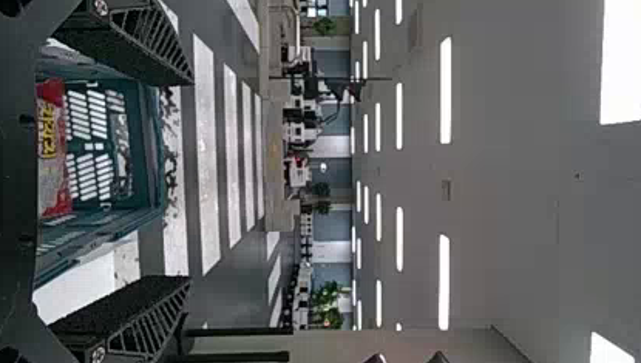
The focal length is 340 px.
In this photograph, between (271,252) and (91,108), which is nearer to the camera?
(91,108)

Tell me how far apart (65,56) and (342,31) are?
14145 mm

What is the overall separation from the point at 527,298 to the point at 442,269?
1715 mm

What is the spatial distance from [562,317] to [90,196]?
8.837 ft

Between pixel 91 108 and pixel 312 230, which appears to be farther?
pixel 312 230

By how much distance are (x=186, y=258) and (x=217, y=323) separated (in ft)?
3.83

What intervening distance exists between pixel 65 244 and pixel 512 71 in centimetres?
315.9

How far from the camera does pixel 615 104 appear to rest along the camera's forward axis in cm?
176.7

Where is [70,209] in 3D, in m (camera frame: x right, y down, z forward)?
(-0.350, 0.039, 0.462)

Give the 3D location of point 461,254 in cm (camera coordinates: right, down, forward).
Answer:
(157.6, 81.5, 375.5)

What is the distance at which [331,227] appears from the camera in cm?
1372.3

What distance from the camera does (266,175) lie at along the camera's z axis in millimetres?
6798

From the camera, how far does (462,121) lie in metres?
3.69

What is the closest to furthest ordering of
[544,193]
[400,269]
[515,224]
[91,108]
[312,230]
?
[91,108] < [544,193] < [515,224] < [400,269] < [312,230]

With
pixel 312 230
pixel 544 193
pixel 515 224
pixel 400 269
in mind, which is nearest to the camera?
pixel 544 193

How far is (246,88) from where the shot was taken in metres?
5.08

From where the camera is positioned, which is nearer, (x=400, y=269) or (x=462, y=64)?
(x=462, y=64)

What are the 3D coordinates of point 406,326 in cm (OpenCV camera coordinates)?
(157.3, 264.4, 608.0)

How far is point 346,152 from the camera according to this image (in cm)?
1343.1

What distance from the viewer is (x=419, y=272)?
5363 millimetres

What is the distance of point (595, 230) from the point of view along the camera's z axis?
6.257 ft

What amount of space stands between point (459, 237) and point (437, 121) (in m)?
1.58

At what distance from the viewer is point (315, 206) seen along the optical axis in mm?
13584
